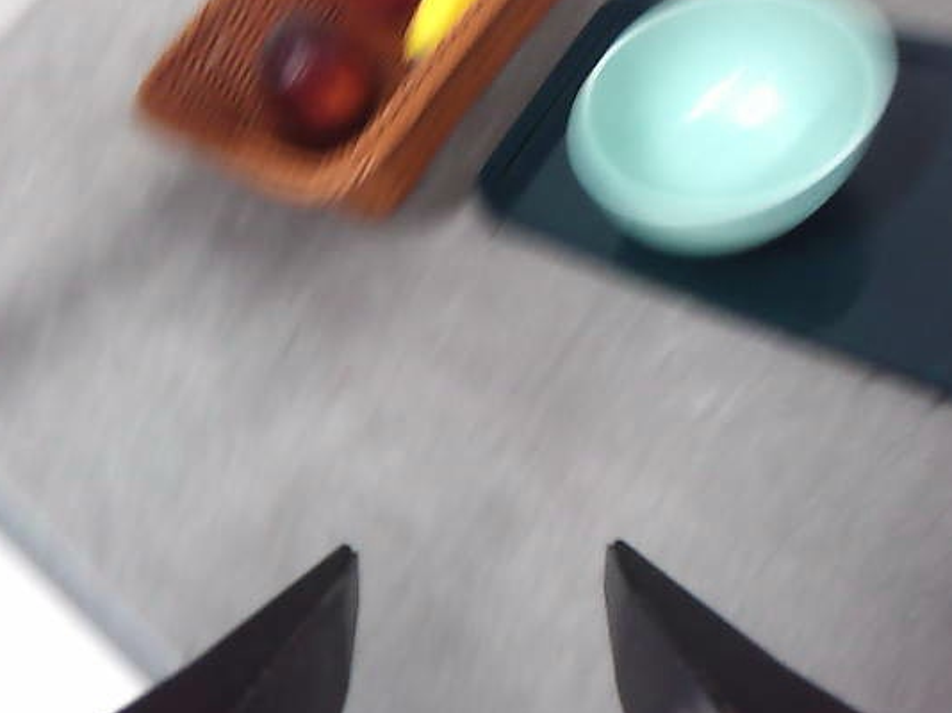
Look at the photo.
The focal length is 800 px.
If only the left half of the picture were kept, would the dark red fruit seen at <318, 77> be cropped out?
no
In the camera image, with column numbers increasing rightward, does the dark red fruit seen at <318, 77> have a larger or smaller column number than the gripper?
smaller
